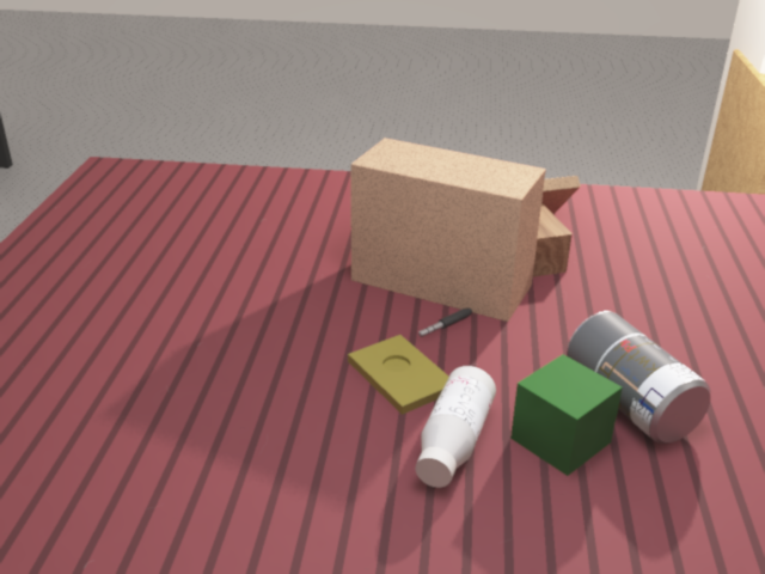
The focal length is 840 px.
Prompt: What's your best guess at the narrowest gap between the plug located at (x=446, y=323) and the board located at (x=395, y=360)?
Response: 2.0 cm.

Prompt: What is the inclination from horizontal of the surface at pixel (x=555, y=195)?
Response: 50°.

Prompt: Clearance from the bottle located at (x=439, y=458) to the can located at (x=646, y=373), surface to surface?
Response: 8.6 cm.

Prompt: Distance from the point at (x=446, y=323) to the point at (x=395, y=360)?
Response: 8.2 cm.

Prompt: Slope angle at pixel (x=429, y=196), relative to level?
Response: 90°.

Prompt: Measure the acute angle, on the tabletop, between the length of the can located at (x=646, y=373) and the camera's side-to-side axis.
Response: 64°.

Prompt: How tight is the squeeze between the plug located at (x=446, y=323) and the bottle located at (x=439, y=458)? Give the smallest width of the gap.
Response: 9.8 cm.

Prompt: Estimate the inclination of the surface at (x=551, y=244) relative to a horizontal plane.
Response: 90°.

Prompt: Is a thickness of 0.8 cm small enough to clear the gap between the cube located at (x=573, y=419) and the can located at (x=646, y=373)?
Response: Yes.

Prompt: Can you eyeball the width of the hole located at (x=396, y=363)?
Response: 2.7 cm.

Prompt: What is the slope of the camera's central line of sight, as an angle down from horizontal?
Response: 32°.

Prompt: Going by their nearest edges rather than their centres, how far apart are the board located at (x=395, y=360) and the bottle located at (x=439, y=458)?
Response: 0.8 cm.

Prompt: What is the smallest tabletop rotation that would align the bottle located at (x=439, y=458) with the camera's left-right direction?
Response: 70°.

